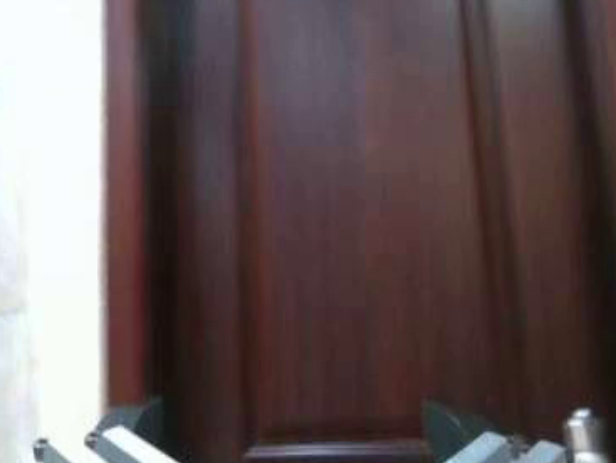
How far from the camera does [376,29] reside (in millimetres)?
820

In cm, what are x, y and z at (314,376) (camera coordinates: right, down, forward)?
(0.7, 15.4, 77.9)

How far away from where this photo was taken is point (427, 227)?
762mm

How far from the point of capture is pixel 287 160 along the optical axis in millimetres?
834

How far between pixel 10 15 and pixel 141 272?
456 millimetres

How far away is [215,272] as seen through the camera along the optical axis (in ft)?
2.76

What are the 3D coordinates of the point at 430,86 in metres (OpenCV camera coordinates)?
(0.170, -0.154, 0.786)

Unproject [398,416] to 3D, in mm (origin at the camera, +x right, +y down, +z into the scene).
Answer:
(119, 186, 740)

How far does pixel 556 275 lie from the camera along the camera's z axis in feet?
2.31

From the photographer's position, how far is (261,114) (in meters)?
0.85

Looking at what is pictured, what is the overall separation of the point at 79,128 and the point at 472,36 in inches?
23.72

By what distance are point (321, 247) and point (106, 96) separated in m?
0.37

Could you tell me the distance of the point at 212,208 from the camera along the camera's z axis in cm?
85.6

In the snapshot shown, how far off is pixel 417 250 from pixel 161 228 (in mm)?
365

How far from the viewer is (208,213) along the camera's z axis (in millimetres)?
856

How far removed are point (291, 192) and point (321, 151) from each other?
2.51 inches

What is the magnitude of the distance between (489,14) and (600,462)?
0.45m

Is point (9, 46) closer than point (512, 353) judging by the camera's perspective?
No

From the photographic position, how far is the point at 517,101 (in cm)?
74.9
